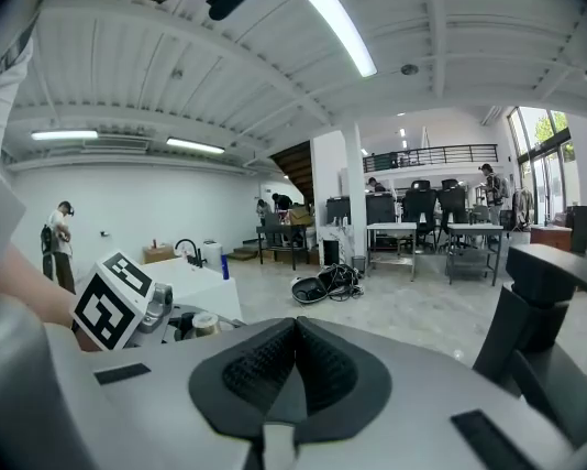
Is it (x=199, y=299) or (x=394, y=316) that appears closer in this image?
(x=199, y=299)

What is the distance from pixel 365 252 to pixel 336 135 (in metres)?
3.355

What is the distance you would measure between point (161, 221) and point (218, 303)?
4014 mm

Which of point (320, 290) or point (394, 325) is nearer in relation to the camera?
point (394, 325)

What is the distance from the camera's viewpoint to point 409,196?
249.7 centimetres

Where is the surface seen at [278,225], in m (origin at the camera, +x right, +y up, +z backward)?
(-0.369, 0.246, -4.113)

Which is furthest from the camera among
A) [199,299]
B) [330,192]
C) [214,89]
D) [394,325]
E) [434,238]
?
[330,192]

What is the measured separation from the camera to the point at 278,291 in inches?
102.92

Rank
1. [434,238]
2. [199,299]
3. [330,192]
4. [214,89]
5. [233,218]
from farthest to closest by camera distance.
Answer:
[233,218] → [330,192] → [434,238] → [214,89] → [199,299]

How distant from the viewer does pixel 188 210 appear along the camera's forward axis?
14.182 feet

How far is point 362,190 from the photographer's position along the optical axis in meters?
2.872

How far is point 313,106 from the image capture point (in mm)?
2472

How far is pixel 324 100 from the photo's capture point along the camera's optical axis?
250.9 cm

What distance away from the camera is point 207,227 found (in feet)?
15.696

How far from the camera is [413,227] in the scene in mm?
2153

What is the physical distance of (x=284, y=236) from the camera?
4168mm

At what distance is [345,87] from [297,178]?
3015mm

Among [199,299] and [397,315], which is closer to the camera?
[199,299]

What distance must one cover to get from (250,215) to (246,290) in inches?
145.28

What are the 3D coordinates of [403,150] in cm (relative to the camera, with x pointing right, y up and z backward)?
(573.3, 439.4, -713.9)

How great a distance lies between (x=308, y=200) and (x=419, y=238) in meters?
3.453

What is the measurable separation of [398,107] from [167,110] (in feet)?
13.621

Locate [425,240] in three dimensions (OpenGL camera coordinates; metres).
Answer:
(2.812, -0.121, -2.985)
